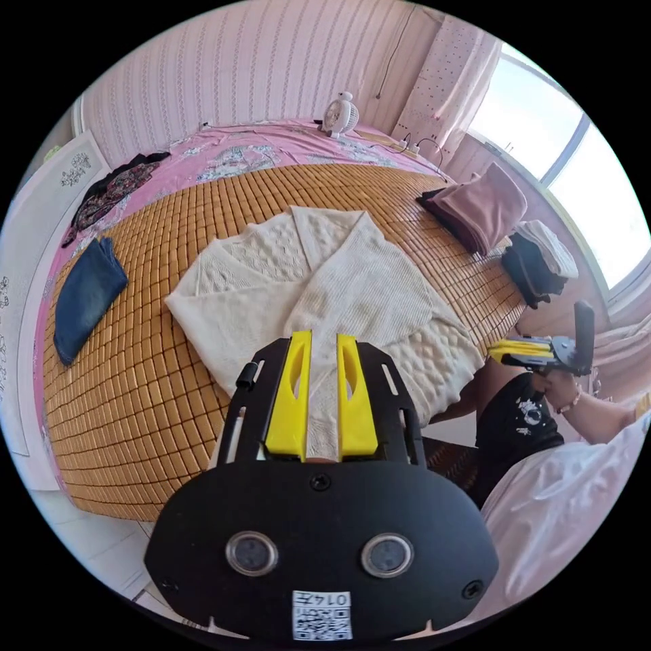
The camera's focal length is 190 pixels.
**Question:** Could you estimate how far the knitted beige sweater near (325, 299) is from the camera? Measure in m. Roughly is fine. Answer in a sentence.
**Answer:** Relative to the camera, the knitted beige sweater near (325, 299) sits at a depth of 0.31 m.

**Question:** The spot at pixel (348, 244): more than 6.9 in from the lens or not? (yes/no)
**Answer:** yes

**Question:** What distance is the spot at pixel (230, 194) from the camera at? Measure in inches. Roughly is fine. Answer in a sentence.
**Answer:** The camera is separated from the spot at pixel (230, 194) by 16 in.

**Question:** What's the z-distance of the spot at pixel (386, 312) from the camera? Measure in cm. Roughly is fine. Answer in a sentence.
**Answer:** The distance between the lens and the spot at pixel (386, 312) is 33 cm.

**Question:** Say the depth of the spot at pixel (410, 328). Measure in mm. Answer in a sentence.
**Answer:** From the lens, the spot at pixel (410, 328) is about 322 mm away.

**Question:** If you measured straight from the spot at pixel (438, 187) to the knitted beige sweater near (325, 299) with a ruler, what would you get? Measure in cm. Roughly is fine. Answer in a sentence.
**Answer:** In the real scene, the spot at pixel (438, 187) and the knitted beige sweater near (325, 299) are separated by 92 cm, point to point.

